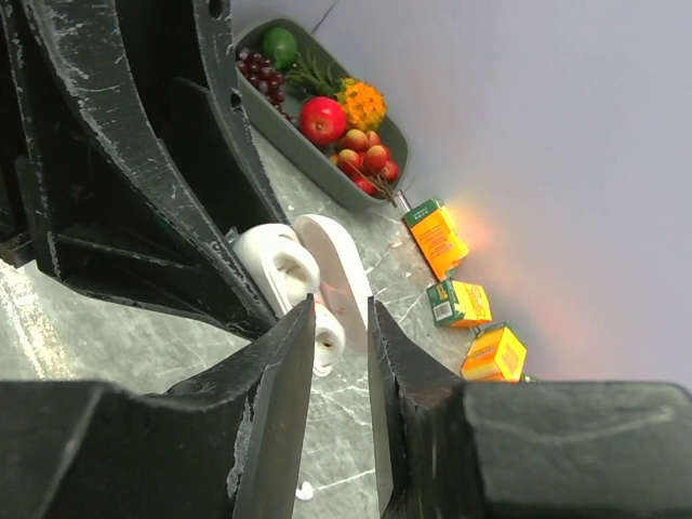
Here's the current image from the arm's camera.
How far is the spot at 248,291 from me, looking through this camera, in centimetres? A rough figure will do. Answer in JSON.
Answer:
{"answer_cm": 15}
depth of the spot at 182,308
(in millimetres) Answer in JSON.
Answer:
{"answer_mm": 157}
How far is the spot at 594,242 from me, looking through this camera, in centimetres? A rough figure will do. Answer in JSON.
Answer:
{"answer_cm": 70}
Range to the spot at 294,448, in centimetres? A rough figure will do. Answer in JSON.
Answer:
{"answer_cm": 11}
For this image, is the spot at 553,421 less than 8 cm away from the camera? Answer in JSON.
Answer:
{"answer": true}
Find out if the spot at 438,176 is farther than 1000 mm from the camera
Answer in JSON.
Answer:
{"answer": false}
